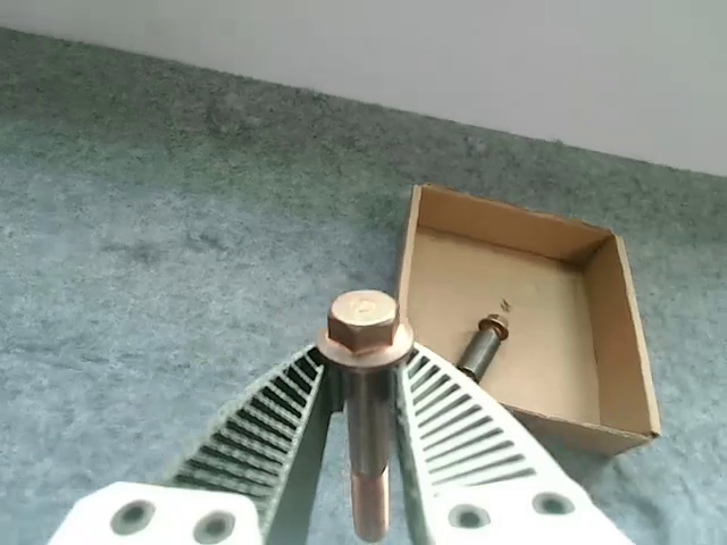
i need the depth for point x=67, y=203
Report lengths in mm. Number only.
344
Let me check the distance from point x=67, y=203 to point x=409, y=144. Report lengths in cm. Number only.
27.4
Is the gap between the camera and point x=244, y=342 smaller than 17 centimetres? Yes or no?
no
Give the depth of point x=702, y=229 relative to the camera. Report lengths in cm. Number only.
46.8
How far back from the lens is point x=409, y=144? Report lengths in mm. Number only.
460
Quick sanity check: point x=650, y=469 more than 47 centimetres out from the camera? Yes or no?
no
